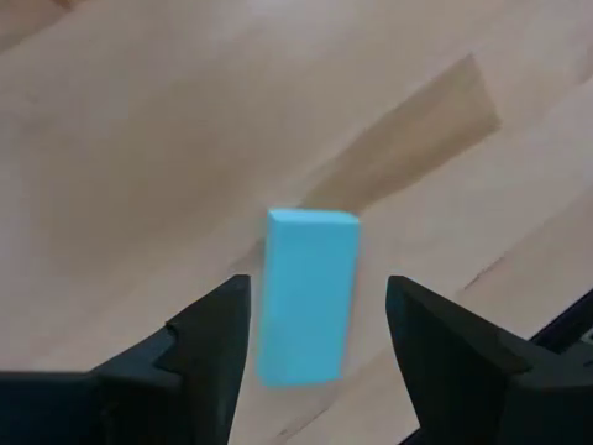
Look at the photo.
Question: How much distance separates the camera from the spot at pixel <370, 193>?
Answer: Approximately 14.7 centimetres

Question: So how far is the spot at pixel <578, 210> from the teal block at <310, 294>?
Answer: Approximately 13.1 centimetres

Question: Can you see whether the spot at pixel <560, 293> or the teal block at <310, 294> is farther from the camera?
Answer: The spot at pixel <560, 293>

Question: distance camera the spot at pixel <545, 90>
Answer: Approximately 15.5 centimetres

Question: How far into the scene is the spot at pixel <288, 208>, counting from the camera?
Answer: Approximately 13.9 centimetres

Question: Camera-to-spot at pixel <313, 148> range?
Answer: Approximately 13.6 centimetres

